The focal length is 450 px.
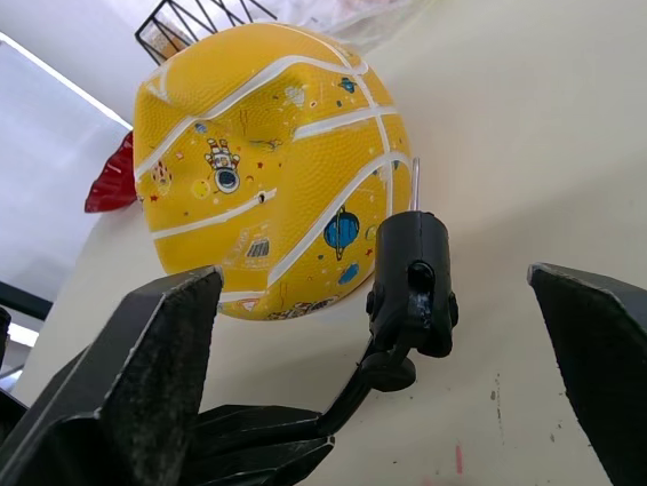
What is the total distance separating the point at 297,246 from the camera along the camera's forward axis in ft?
0.689

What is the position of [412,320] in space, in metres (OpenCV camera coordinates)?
(0.018, 0.016, 0.093)

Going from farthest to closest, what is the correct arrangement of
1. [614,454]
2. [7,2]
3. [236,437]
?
[7,2] → [236,437] → [614,454]

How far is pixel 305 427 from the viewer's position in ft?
0.497

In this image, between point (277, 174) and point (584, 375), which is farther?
point (277, 174)

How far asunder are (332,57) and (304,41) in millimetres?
16

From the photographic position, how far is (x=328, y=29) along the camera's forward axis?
50.0 cm

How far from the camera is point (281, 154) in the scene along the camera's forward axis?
0.245 meters

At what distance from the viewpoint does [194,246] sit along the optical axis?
275mm

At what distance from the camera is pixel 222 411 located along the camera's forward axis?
6.72 inches

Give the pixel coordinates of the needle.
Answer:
[416, 183]

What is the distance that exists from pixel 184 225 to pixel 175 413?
8.51 inches

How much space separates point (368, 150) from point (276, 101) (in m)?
0.052

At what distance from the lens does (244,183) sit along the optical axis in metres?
0.270

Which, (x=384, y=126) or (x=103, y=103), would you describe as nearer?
(x=384, y=126)

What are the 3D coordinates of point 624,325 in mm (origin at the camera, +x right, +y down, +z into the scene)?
(47, 13, 68)

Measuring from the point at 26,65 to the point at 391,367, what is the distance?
3.643ft

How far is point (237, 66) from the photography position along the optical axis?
21.9 cm
